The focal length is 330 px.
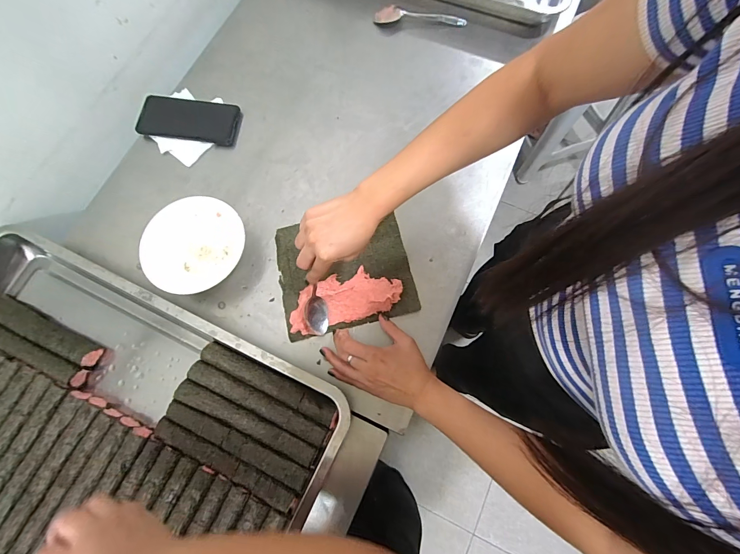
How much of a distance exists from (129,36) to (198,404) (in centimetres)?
60.2

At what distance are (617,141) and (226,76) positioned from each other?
0.643 m

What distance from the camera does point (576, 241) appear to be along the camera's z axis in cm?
18.4

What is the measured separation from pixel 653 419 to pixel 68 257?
64.9cm

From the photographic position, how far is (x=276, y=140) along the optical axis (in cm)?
57.5

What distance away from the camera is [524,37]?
0.614 m

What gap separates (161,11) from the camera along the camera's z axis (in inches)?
22.72

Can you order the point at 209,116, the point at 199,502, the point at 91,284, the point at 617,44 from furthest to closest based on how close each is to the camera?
1. the point at 209,116
2. the point at 91,284
3. the point at 199,502
4. the point at 617,44

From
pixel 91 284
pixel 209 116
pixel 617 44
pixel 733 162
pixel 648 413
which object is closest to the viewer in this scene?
pixel 733 162

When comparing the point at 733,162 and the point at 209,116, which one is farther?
the point at 209,116

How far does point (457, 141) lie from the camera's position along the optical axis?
0.338 meters

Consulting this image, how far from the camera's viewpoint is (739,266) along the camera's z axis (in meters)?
0.133

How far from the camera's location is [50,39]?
483mm

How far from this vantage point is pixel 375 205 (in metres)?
0.373

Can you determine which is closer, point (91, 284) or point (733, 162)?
point (733, 162)

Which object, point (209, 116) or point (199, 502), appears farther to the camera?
point (209, 116)

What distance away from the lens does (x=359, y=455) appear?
0.448 meters

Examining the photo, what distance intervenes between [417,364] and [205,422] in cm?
28.7

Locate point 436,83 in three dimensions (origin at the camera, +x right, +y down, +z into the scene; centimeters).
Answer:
(11.9, -34.9, 59.6)

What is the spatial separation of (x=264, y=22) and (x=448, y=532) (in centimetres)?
147.4

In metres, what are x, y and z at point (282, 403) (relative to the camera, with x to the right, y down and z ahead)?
(-0.115, 0.166, 0.435)

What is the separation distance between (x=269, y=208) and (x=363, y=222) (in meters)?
0.230

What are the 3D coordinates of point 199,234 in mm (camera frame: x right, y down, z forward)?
(-262, -65, 508)
